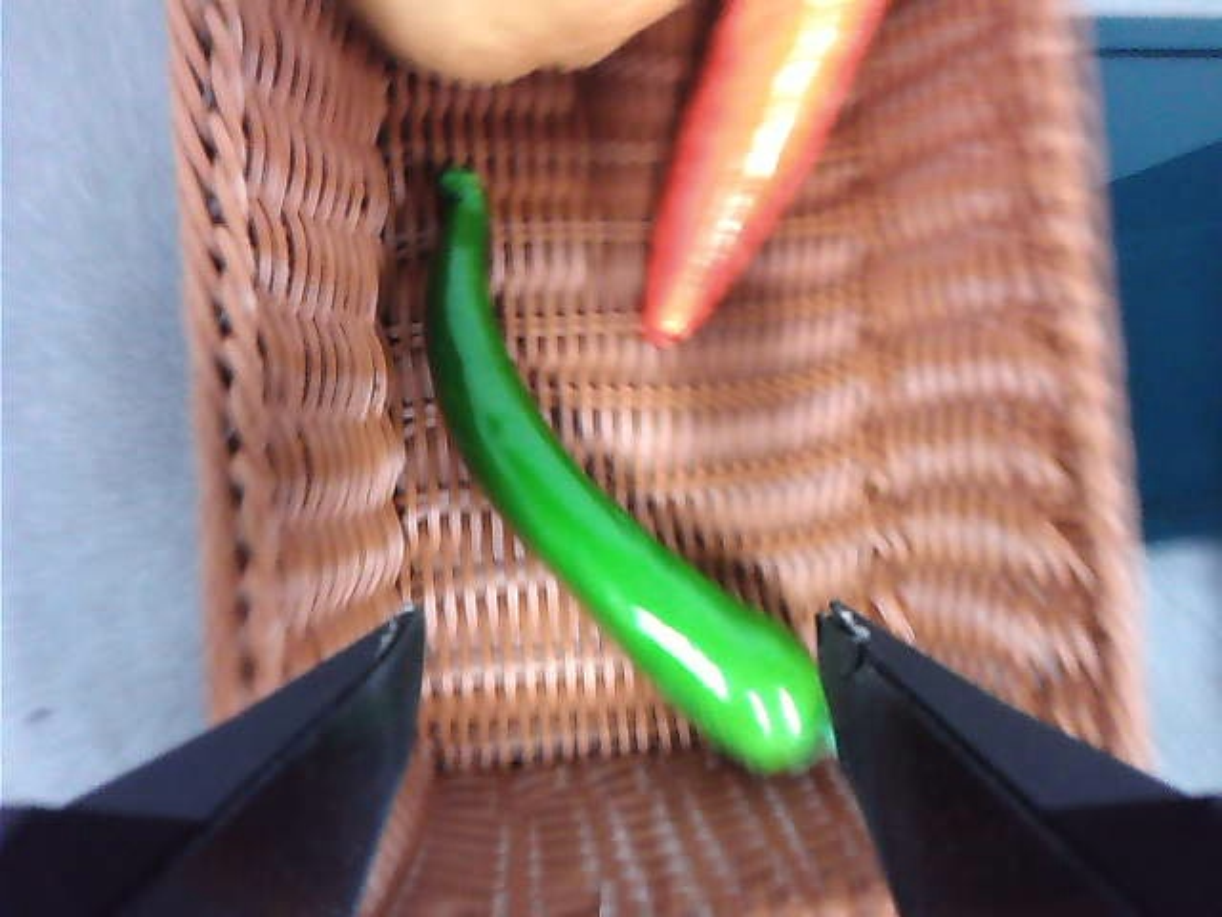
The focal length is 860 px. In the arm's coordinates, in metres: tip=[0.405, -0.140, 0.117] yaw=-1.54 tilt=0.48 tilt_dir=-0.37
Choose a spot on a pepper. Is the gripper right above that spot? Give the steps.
Pepper: at (594, 526)
Spot straight below the gripper: (566, 601)
Gap right in the image ~ 0.007 m
Gap up in the image ~ 0.017 m
Image right, in the arm's axes = (cos(yaw), sin(yaw)) = (cos(-1.54), sin(-1.54)) = (0.031, -1.000)
Image up, in the arm's axes = (-sin(yaw), cos(yaw)) = (1.000, 0.031)
Move = gap right * image right + gap up * image up = 0.007 * (0.031, -1.000) + 0.017 * (1.000, 0.031) = (0.017, -0.006) m
Goal = tip + move = (0.405, -0.140) + (0.017, -0.006) = (0.422, -0.146) m
Distance to move = sqrt(0.017**2 + (-0.006)**2) = 0.018 m
Lined up (within 0.02 m)? 0.018 < 0.02, so yes
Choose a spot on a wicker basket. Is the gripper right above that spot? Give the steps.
Wicker basket: at (289, 480)
Spot straight below the gripper: (566, 601)
Gap right in the image ~ -0.055 m
Gap up in the image ~ 0.027 m
Image right, in the arm's axes = (cos(yaw), sin(yaw)) = (cos(-1.54), sin(-1.54)) = (0.031, -1.000)
Image up, in the arm's axes = (-sin(yaw), cos(yaw)) = (1.000, 0.031)
Move = gap right * image right + gap up * image up = -0.055 * (0.031, -1.000) + 0.027 * (1.000, 0.031) = (0.025, 0.056) m
Goal = tip + move = (0.405, -0.140) + (0.025, 0.056) = (0.430, -0.084) m
Distance to move = sqrt(0.025**2 + 0.056**2) = 0.061 m
Lined up (within 0.02 m)? 0.061 >= 0.02, so no
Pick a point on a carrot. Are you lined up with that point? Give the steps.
Carrot: at (755, 161)
Spot straight below the gripper: (566, 601)
Gap right in the image ~ 0.045 m
Gap up in the image ~ 0.104 m
Image right, in the arm's axes = (cos(yaw), sin(yaw)) = (cos(-1.54), sin(-1.54)) = (0.031, -1.000)
Image up, in the arm's axes = (-sin(yaw), cos(yaw)) = (1.000, 0.031)
Move = gap right * image right + gap up * image up = 0.045 * (0.031, -1.000) + 0.104 * (1.000, 0.031) = (0.105, -0.042) m
Goal = tip + move = (0.405, -0.140) + (0.105, -0.042) = (0.510, -0.182) m
Distance to move = sqrt(0.105**2 + (-0.042)**2) = 0.113 m
Lined up (within 0.02 m)? 0.113 >= 0.02, so no
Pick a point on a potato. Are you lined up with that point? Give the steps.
Potato: at (506, 29)
Spot straight below the gripper: (566, 601)
Gap right in the image ~ -0.014 m
Gap up in the image ~ 0.123 m
Image right, in the arm's axes = (cos(yaw), sin(yaw)) = (cos(-1.54), sin(-1.54)) = (0.031, -1.000)
Image up, in the arm's axes = (-sin(yaw), cos(yaw)) = (1.000, 0.031)
Move = gap right * image right + gap up * image up = -0.014 * (0.031, -1.000) + 0.123 * (1.000, 0.031) = (0.123, 0.018) m
Goal = tip + move = (0.405, -0.140) + (0.123, 0.018) = (0.528, -0.122) m
Distance to move = sqrt(0.123**2 + 0.018**2) = 0.124 m
Lined up (within 0.02 m)? 0.124 >= 0.02, so no
